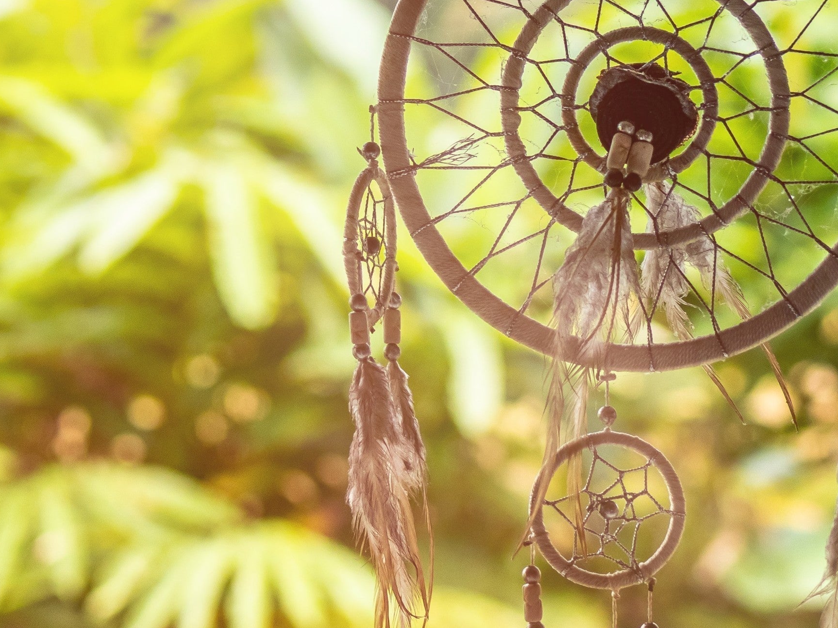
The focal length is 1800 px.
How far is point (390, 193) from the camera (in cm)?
69.3
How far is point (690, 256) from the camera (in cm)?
69.0
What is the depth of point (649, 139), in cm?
64.7
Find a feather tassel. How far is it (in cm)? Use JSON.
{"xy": [386, 515], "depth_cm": 70.2}
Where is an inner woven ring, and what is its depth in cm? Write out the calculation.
Position in the image: (706, 118)
Edge pixels: (504, 65), (787, 128)
Apparent size = sqrt((787 - 504)^2 + (128 - 65)^2) = 290 px
True size: about 10.6 cm
Distance = focal length * true size / apparent size = 1800 * 10.6 / 290 = 65.8 cm
